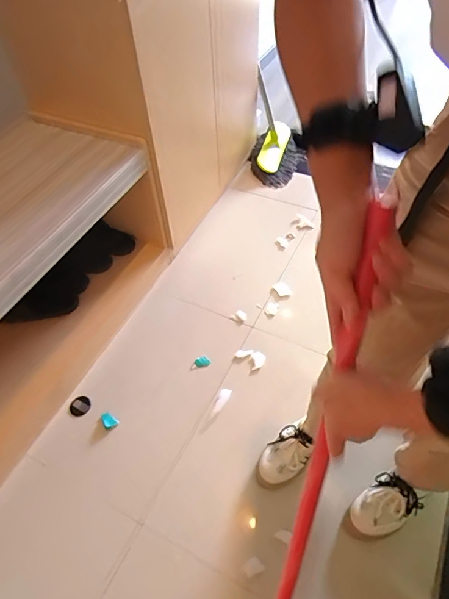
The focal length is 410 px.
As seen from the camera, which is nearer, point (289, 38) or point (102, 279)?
point (289, 38)

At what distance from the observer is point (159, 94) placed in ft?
3.591

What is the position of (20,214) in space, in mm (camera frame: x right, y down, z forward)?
(-463, -193, 928)

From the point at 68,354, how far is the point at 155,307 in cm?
31.4

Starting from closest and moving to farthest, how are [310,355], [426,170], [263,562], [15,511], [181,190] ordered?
[426,170] < [263,562] < [15,511] < [310,355] < [181,190]

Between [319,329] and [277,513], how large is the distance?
21.52 inches

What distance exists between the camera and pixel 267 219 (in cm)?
155.6

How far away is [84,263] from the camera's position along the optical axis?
1.291 m

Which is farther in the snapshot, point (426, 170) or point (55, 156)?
point (55, 156)

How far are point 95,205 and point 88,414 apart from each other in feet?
1.861

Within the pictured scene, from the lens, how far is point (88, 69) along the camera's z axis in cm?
140.0

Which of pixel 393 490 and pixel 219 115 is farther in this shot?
pixel 219 115

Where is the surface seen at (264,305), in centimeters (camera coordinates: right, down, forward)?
(12.9, 2.1, 132.2)

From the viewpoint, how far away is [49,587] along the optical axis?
895 millimetres

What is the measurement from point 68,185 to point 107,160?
0.472ft

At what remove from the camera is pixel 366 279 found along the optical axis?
1.195ft

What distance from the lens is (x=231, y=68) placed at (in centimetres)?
144.0

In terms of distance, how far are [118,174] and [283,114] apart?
1.364 metres

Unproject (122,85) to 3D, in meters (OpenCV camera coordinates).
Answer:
(-0.385, -0.814, 1.552)

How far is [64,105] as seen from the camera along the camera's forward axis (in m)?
1.430

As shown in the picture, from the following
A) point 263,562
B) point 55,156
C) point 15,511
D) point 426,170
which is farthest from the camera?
point 55,156

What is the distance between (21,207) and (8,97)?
20.01 inches

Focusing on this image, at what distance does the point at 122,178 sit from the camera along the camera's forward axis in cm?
106.9
